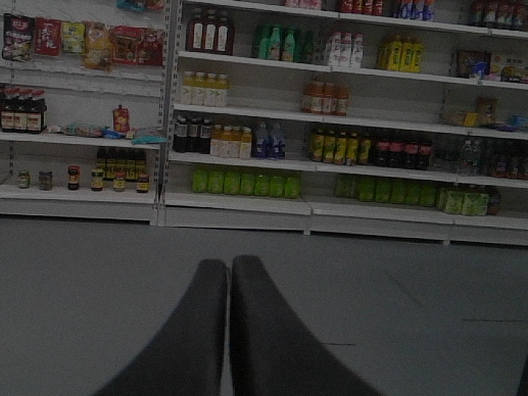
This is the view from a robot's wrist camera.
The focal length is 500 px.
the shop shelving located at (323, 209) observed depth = 3.0 m
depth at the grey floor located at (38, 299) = 1.9 m
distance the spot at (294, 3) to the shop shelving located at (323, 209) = 1.2 m
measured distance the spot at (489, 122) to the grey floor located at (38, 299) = 2.8 m
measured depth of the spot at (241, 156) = 2.9 m
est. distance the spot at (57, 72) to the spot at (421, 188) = 2.3 m
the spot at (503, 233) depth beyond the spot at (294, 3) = 0.5 m
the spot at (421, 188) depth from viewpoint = 3.3 m
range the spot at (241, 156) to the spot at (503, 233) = 1.7 m
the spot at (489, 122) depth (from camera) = 3.3 m
